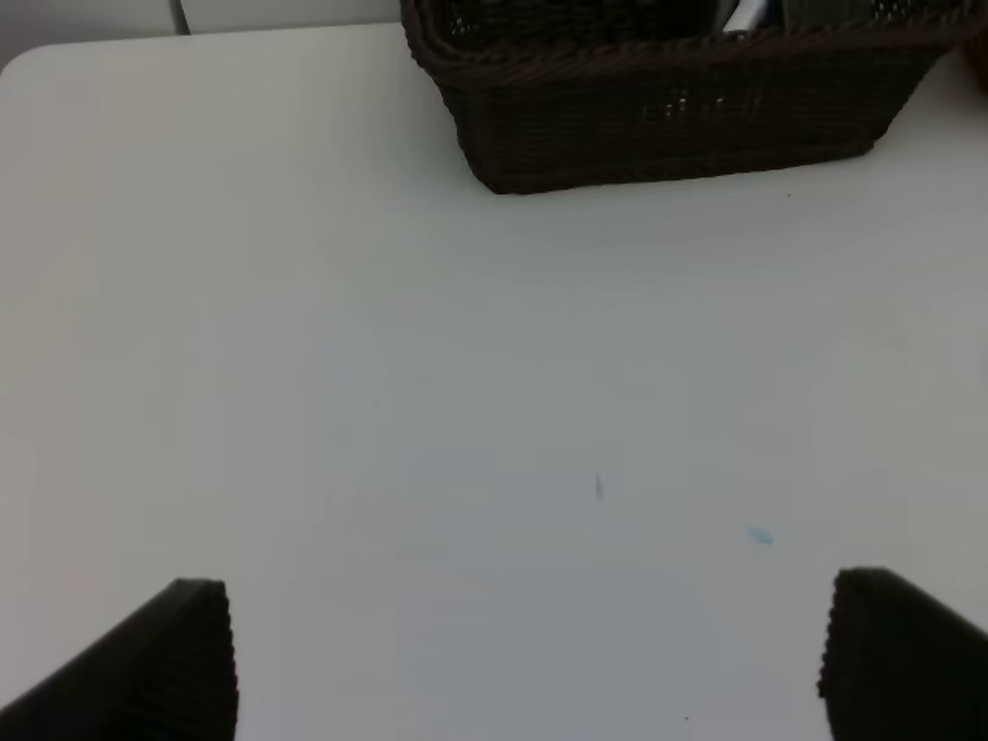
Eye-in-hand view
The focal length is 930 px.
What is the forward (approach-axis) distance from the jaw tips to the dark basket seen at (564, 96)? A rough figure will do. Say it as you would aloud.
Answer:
Thirty-eight centimetres.
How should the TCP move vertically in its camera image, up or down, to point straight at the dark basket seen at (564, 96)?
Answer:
Up.
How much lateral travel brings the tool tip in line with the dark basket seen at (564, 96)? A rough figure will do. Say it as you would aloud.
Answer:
Three centimetres right.
